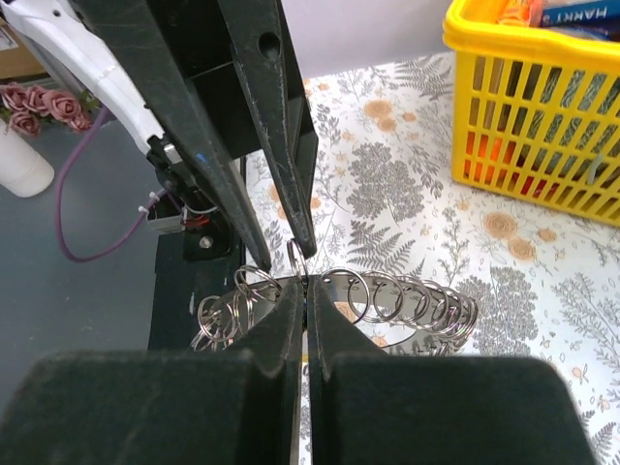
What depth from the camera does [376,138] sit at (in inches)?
23.66

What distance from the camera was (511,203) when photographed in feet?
1.640

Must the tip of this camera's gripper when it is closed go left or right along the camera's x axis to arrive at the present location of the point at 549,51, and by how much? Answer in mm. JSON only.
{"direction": "right", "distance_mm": 193}

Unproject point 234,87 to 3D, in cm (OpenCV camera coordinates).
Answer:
(-3.4, -6.7, 17.1)

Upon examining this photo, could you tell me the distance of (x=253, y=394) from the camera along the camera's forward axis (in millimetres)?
39

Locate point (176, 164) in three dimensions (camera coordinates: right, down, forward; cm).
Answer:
(-15.8, -8.6, 44.8)

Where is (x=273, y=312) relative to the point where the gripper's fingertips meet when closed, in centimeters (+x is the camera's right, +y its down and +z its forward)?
(-0.9, 0.2, -4.4)

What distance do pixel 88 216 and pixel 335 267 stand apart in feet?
1.375

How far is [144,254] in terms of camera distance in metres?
0.551

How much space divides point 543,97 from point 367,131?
0.289m

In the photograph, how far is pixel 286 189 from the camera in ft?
0.477

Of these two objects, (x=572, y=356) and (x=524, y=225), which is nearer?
(x=572, y=356)

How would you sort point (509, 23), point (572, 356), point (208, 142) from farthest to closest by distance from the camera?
1. point (509, 23)
2. point (572, 356)
3. point (208, 142)

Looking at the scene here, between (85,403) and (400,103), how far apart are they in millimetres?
670

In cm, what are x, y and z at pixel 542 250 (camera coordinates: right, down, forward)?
(28.2, 1.7, 45.9)

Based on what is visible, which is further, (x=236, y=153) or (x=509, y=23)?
(x=509, y=23)

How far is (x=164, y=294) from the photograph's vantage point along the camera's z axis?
50.9cm

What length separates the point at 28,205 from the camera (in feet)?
2.120

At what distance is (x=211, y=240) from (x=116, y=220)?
0.586ft

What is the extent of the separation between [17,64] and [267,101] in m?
0.899

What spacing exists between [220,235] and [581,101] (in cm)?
43.9

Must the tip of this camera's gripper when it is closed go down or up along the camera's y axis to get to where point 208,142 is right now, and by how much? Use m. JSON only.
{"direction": "up", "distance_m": 0.054}

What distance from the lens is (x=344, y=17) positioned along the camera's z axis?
0.681 metres

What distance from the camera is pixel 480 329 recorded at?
1.383 feet

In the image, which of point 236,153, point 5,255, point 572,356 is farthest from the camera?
point 5,255

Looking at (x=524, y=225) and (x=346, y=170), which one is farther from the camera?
(x=346, y=170)

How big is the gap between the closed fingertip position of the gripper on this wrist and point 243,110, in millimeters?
92
